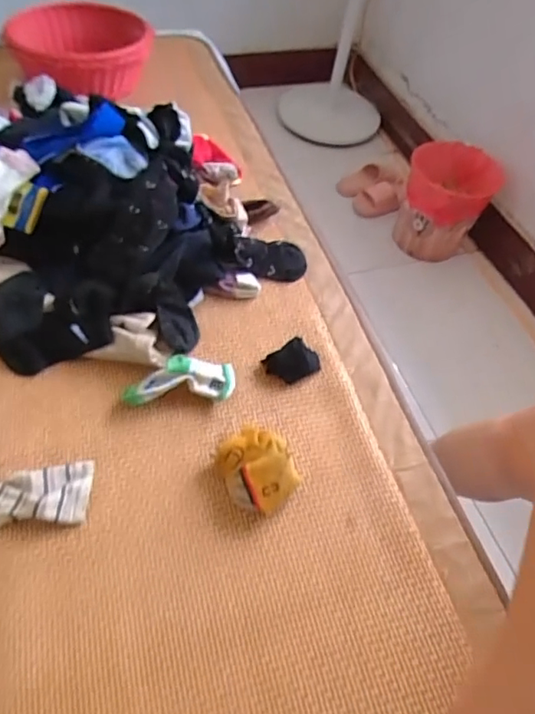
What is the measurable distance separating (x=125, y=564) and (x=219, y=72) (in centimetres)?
97.9

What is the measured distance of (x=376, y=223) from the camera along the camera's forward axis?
68.67 inches

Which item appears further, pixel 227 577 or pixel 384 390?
pixel 384 390

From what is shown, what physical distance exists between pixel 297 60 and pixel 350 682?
202.8 cm

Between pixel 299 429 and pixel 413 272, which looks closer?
pixel 299 429

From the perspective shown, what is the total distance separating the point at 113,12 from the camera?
41.32 inches

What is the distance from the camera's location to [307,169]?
5.767 feet

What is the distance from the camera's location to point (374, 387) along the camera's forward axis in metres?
0.677

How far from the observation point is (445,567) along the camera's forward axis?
0.567 metres

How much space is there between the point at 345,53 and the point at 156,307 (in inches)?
64.58

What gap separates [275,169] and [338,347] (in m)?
0.367

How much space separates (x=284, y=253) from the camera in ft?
2.554

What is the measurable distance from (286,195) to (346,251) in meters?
0.892

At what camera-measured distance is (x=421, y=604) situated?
54.9 cm

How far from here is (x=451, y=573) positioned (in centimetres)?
56.4

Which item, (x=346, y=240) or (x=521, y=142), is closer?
(x=521, y=142)

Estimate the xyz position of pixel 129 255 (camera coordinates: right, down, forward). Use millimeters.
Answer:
(-181, -134, 681)

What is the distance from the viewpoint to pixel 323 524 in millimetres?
586

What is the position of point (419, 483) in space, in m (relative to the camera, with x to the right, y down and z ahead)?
(0.170, 0.140, 0.614)

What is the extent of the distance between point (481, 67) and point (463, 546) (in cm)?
169.3

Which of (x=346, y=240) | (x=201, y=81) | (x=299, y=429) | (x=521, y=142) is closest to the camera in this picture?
(x=299, y=429)

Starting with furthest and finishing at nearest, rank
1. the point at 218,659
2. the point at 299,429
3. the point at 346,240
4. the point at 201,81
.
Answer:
1. the point at 346,240
2. the point at 201,81
3. the point at 299,429
4. the point at 218,659

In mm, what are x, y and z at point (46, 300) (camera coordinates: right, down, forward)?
(-289, -75, 680)
